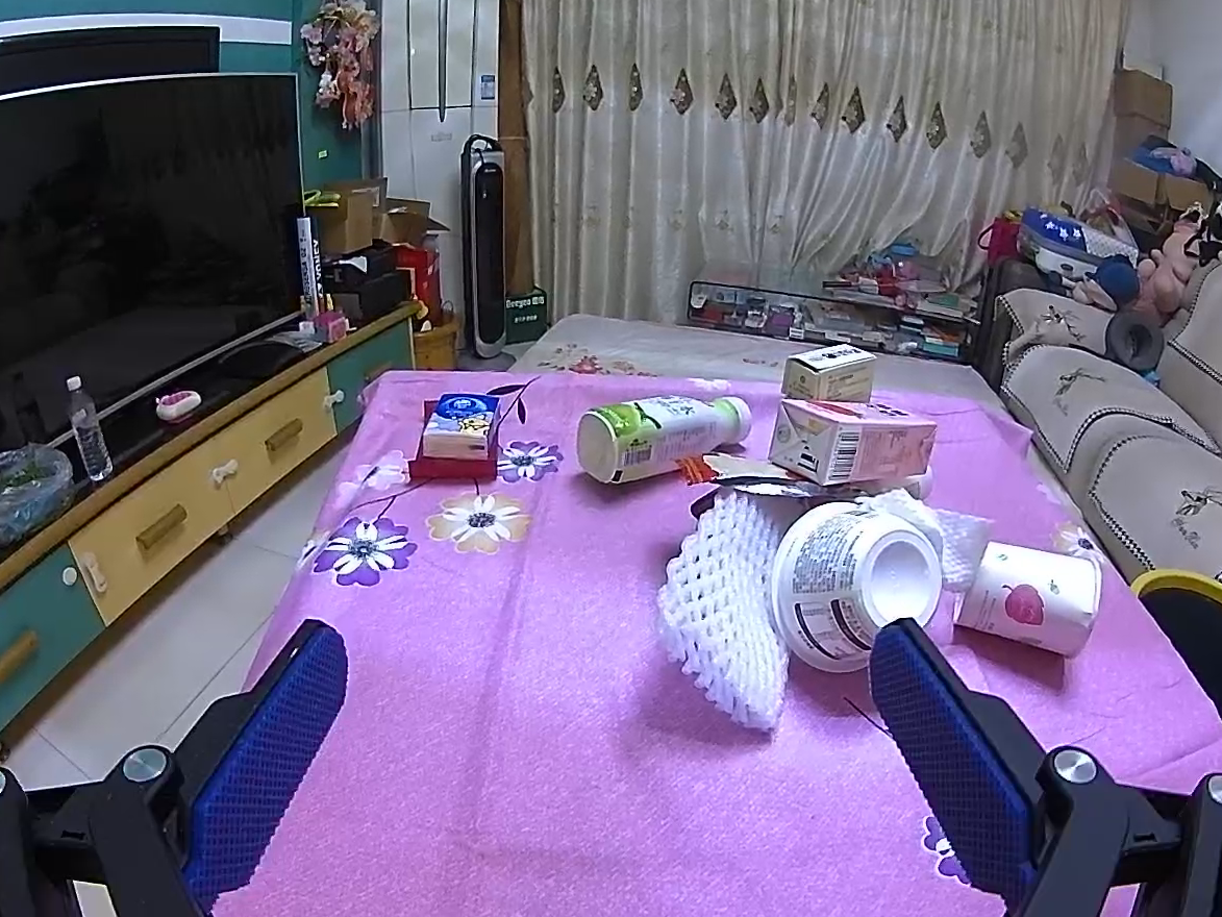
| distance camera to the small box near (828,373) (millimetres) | 392 |
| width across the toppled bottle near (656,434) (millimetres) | 56 |
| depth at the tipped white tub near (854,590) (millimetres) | 274 |
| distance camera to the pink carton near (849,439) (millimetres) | 347 |
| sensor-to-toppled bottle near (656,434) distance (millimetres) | 462 |
